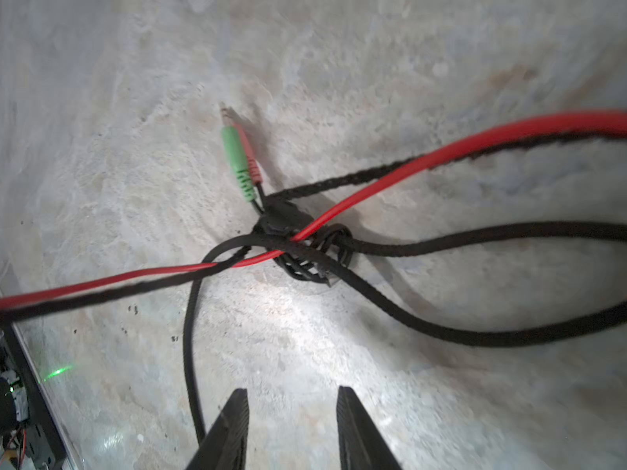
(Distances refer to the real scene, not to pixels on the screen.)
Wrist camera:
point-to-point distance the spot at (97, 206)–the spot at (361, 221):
0.222 meters
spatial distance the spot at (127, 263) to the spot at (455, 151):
0.223 meters
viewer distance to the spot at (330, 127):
0.123 meters
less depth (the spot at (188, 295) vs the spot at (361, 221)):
The spot at (361, 221)
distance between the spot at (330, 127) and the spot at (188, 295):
0.130 meters
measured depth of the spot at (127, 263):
0.195 meters
